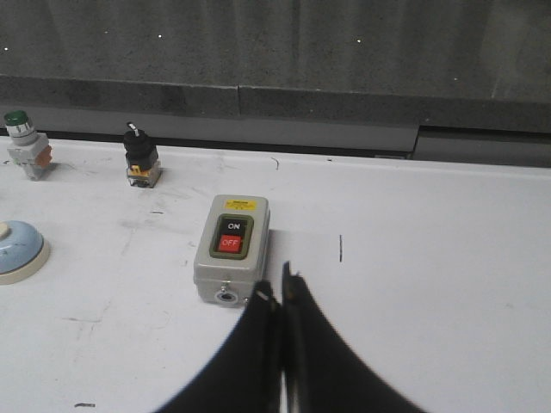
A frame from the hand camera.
distance from camera to the grey switch box @ (232, 258)? Roughly is fine.
=> 14 inches
Hey, which is nearer the camera, point (291, 288) or point (204, 279)?
=> point (291, 288)
How long would a straight line from point (299, 292) to the grey switch box @ (232, 258) be? Roughly is fine.
=> 10 inches
Under 40 inches from the camera, point (151, 149)?
=> yes
Check if point (97, 336) is closer to camera than point (360, 221).
=> yes
How much distance separates the camera from point (347, 203)? Roughly is fine.
=> 19 inches
Taking depth into account, what's the distance between point (291, 288) and point (97, 336)? Roughly is fine.
=> 12 inches
